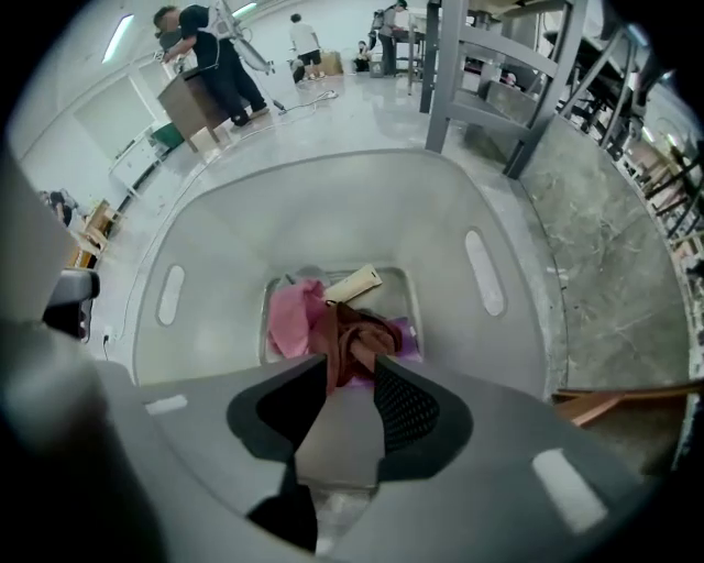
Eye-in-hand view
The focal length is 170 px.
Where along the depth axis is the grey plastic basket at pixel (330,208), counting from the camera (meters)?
0.230 m or so.
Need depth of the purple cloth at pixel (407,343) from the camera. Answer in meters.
0.263 m or so.
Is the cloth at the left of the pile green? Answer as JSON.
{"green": false, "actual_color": "pink"}
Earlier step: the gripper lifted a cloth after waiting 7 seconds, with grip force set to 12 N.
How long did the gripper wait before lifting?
The gripper waited 7 seconds before lifting the cloth.
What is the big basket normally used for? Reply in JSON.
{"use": "holding and carrying laundry or other items"}
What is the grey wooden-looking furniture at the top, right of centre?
A chair
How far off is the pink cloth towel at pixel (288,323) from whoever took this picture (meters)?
0.262 m or so.
